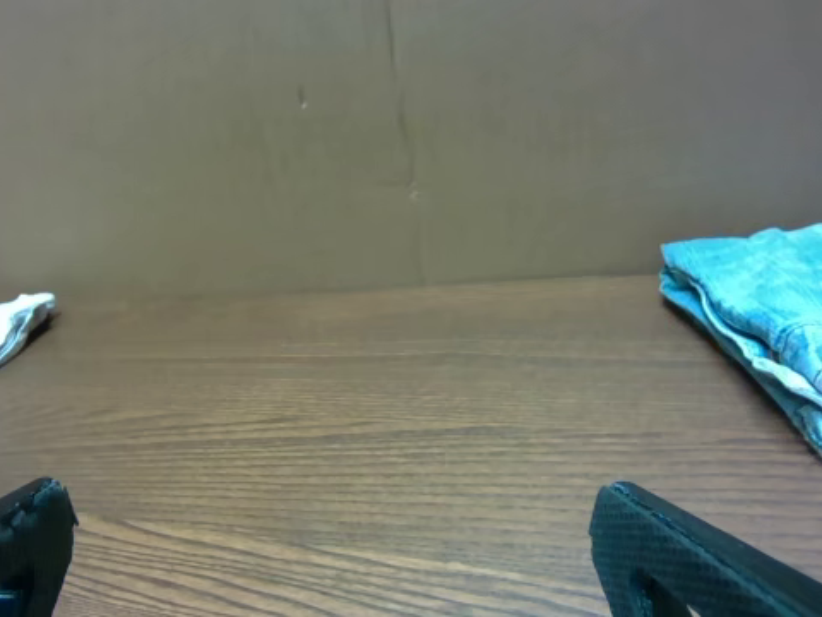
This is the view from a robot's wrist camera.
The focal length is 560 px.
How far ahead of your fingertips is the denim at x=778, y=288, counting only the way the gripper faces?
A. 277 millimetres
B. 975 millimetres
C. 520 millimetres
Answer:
A.
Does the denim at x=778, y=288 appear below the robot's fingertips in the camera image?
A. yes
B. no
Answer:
B.
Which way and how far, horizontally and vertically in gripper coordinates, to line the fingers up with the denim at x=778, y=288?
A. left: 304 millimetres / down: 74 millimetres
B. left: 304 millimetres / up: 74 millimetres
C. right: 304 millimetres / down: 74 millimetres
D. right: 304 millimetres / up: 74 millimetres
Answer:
C.
